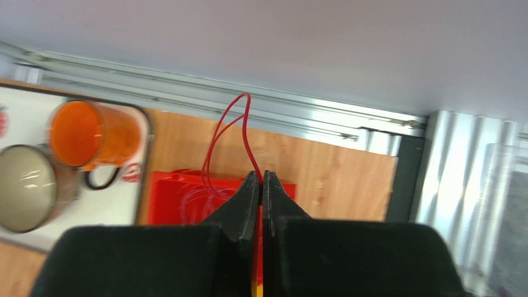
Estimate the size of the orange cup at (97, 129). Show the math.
Physical size ≈ 9.3 cm
Edges: (70, 165), (113, 109)
Size in pixels = √((113 - 70)² + (165 - 109)²) = 71 px
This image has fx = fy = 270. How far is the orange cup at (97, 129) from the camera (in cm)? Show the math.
Depth = focal length · physical size / size in pixels = 270 · 9.3 / 71 = 35.4 cm
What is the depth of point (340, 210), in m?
0.361
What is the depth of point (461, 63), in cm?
20.6
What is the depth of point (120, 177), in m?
0.426
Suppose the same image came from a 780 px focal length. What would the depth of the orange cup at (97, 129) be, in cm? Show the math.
Depth = focal length · physical size / size in pixels = 780 · 9.3 / 71 = 102.2 cm
